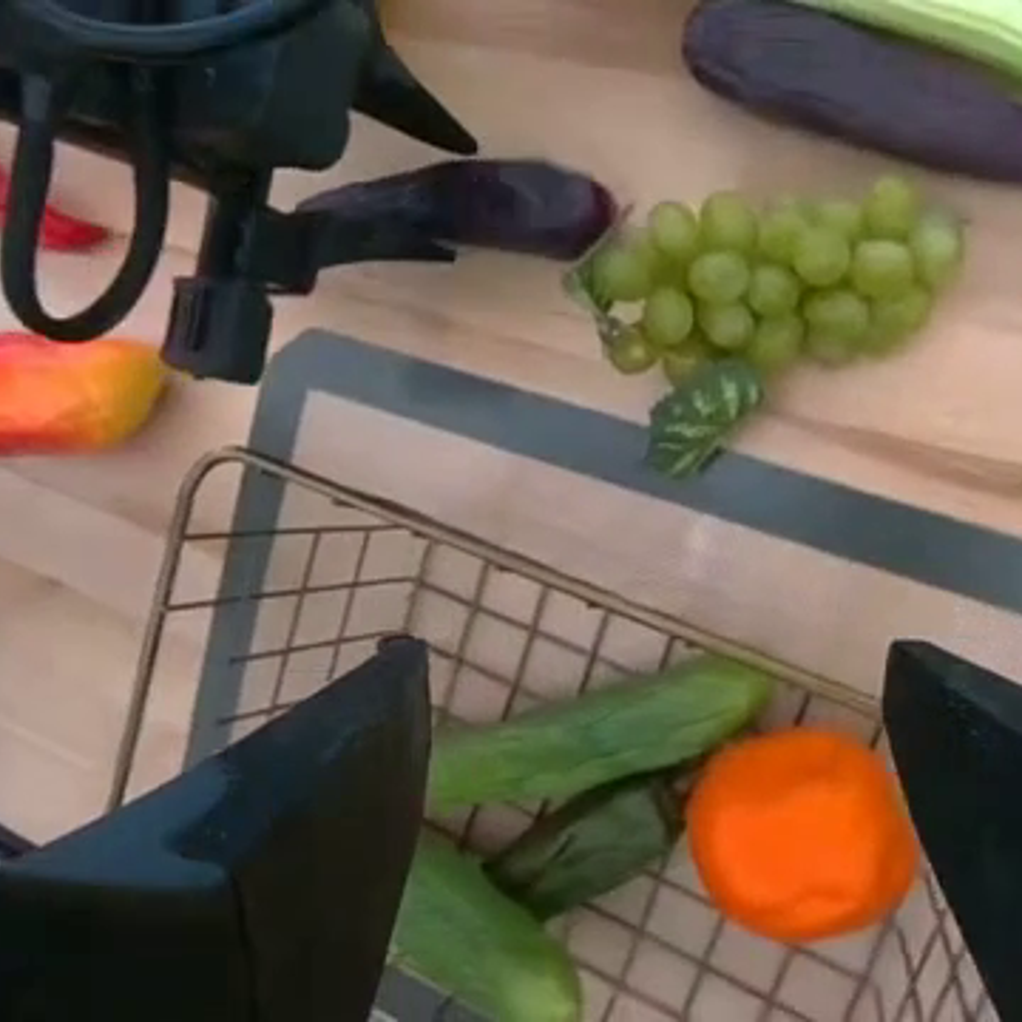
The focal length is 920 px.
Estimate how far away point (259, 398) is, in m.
0.43
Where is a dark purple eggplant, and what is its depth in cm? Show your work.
Pixel: (523, 208)
Edges: (453, 243), (466, 159)
Size in the image = √((466 − 453)² + (243 − 159)²) = 85 px
Real size ≈ 3.2 cm
Distance from the camera = focal length × real size / size in the image = 920 × 3.2 / 85 = 34.6 cm
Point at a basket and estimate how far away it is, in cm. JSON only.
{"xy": [353, 572], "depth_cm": 41.9}
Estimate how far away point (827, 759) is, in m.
0.29
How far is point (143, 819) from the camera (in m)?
0.06
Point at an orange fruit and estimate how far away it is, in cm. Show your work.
Pixel: (796, 813)
Edges: (768, 735), (834, 935)
Size in the image = √((834 − 768)² + (935 − 735)²) = 211 px
Real size ≈ 6.5 cm
Distance from the camera = focal length × real size / size in the image = 920 × 6.5 / 211 = 28.3 cm
